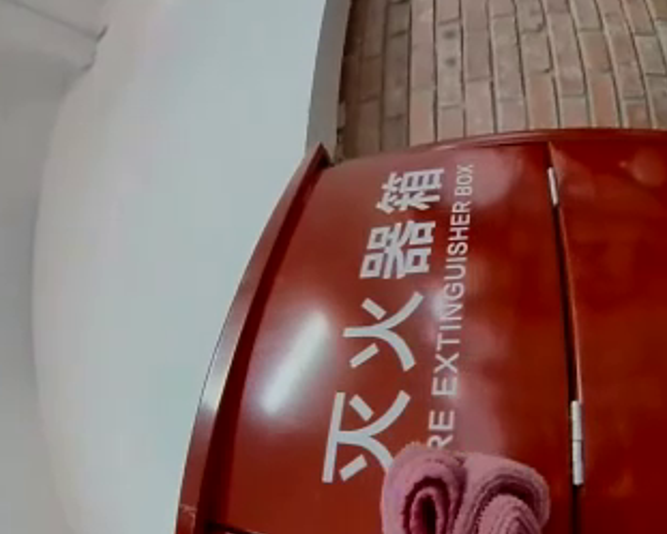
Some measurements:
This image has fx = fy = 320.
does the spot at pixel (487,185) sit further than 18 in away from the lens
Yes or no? no
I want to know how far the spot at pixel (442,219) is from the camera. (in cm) 20.7
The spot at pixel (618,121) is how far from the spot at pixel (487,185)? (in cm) 53.1
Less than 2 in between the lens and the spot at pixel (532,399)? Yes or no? no
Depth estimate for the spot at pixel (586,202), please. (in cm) 16.6
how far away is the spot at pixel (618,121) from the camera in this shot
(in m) 0.468
